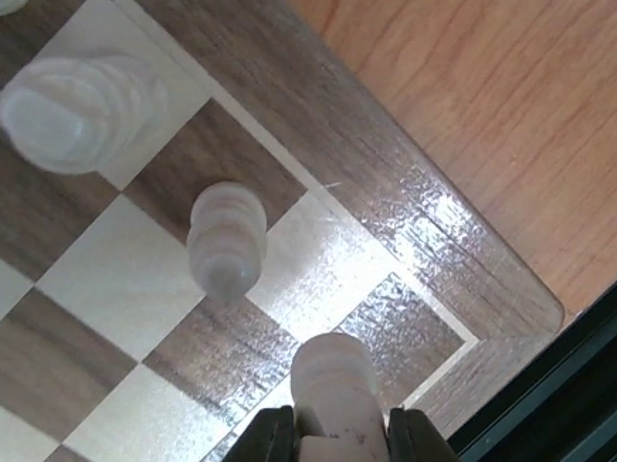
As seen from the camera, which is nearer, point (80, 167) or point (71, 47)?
point (80, 167)

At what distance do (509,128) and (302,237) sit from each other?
7.3 centimetres

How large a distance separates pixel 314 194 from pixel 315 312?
1.20 inches

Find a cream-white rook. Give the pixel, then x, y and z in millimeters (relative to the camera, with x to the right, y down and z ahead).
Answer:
(339, 435), at (5, 32, 86)

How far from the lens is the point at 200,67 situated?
0.401ft

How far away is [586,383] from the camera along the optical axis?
21.1cm

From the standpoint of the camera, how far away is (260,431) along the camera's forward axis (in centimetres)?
8.1

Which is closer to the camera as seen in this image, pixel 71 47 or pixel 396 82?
pixel 71 47

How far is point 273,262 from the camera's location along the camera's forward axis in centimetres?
13.7

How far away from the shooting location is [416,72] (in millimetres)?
153

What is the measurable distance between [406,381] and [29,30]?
123 millimetres

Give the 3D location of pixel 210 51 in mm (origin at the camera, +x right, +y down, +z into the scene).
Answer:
(-21, -39, 122)

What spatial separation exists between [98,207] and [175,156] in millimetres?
21

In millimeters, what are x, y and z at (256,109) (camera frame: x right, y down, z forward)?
(-12, -27, 126)

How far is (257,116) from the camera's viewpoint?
0.127 m

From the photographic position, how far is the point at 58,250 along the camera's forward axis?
0.423 ft

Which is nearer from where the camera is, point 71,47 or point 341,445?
point 341,445

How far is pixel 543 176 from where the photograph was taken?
0.166 metres
